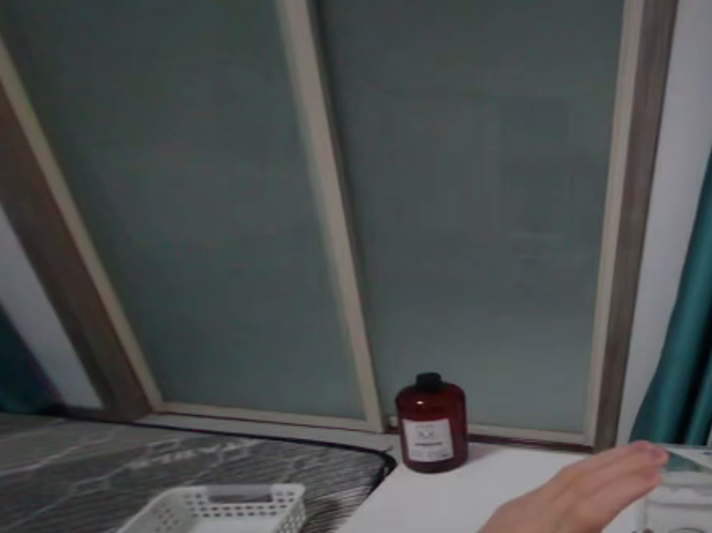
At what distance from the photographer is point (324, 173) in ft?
5.356

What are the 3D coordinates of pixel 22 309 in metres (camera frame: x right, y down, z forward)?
(-1.020, 0.243, 2.458)

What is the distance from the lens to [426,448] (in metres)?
0.560

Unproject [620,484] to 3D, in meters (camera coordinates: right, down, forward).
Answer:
(0.110, 0.133, 0.201)

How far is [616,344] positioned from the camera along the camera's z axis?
1263 millimetres

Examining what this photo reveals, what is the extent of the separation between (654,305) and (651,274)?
0.113 metres

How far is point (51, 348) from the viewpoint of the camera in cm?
253.8

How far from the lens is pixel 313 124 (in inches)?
62.69

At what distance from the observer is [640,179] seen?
3.674 feet

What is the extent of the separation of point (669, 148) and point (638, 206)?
177 mm

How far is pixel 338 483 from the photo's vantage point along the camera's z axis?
2.852 ft

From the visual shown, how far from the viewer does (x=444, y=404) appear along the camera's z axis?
559 millimetres

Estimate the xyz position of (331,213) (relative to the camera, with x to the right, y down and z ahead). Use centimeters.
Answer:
(-5.0, -19.4, 171.0)

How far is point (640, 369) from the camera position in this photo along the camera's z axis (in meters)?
1.248
